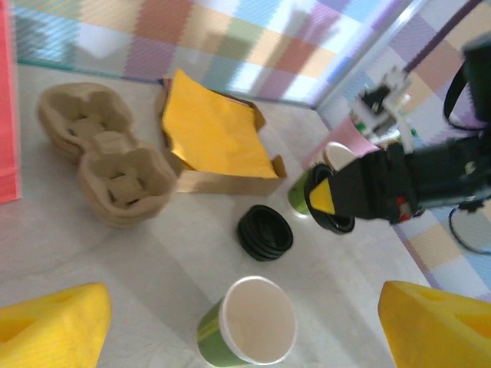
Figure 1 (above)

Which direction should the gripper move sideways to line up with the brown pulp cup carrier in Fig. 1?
left

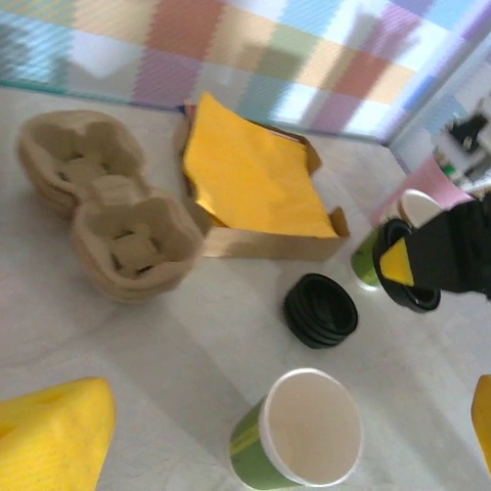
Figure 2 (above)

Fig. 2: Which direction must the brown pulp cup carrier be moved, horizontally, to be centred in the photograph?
right

